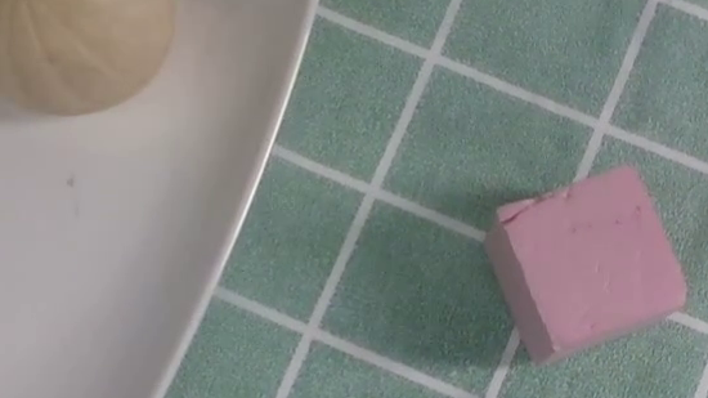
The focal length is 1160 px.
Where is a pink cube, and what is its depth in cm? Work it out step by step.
Pixel: (583, 259)
Endpoints: (559, 191), (612, 337)
Apparent size = sqrt((612 - 559)^2 + (337 - 191)^2) = 155 px
Real size ≈ 3.6 cm
Depth = focal length * real size / apparent size = 1160 * 3.6 / 155 = 26.9 cm
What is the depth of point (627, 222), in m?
0.268
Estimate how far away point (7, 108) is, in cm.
29.3
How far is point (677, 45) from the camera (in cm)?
31.5
